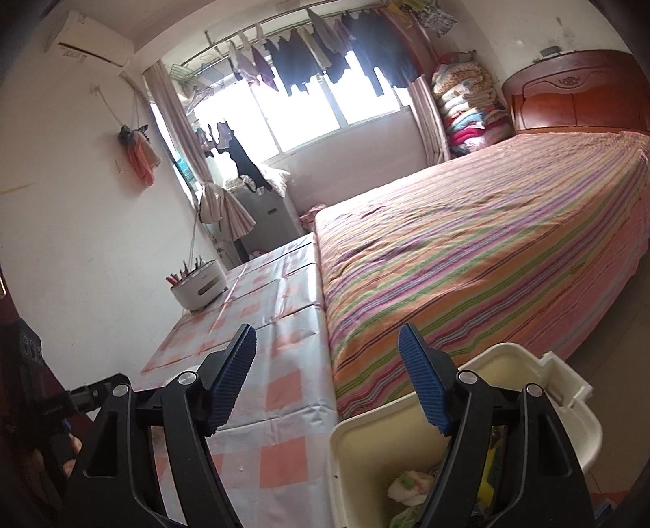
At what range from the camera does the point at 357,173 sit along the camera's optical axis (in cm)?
266.9

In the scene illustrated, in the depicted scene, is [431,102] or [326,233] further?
[431,102]

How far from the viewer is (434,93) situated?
2091 mm

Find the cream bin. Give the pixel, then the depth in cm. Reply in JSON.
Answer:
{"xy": [528, 366], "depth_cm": 17.1}

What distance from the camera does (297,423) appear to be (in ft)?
0.767

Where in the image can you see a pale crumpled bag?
(410, 483)

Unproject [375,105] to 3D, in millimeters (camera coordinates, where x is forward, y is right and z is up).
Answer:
(2466, 568, 1880)

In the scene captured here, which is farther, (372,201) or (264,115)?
(264,115)

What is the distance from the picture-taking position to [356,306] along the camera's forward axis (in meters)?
0.409

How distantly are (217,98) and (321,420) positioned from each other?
10.283 feet

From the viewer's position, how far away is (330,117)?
97.68 inches

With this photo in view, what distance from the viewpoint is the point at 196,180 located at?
5.469 ft

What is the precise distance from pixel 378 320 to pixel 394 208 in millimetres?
600

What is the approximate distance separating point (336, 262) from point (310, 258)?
0.157 meters

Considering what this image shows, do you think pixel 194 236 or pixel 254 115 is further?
pixel 254 115

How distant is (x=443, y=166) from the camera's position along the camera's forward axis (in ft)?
4.381

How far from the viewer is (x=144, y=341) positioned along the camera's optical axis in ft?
2.585

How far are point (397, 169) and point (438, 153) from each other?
539mm

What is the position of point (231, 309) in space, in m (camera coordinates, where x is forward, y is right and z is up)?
(0.670, -0.275, -0.125)
